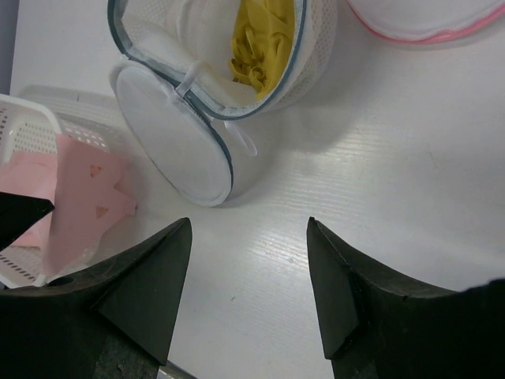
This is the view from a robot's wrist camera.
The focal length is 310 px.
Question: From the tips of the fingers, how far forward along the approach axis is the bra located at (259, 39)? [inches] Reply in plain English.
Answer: The axial distance from the jaws to the bra located at (259, 39) is 8.4 inches.

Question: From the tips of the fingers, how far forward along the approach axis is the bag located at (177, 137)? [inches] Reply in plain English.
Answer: The axial distance from the jaws to the bag located at (177, 137) is 5.4 inches.

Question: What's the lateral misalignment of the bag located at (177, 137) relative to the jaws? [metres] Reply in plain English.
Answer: Relative to the jaws, the side-to-side position of the bag located at (177, 137) is 0.071 metres to the left.

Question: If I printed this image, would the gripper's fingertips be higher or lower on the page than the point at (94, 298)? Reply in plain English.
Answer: In the image, the gripper's fingertips appear higher than the point at (94, 298).

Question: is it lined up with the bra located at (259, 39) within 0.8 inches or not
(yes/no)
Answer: yes

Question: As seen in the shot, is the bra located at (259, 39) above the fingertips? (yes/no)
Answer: Yes.

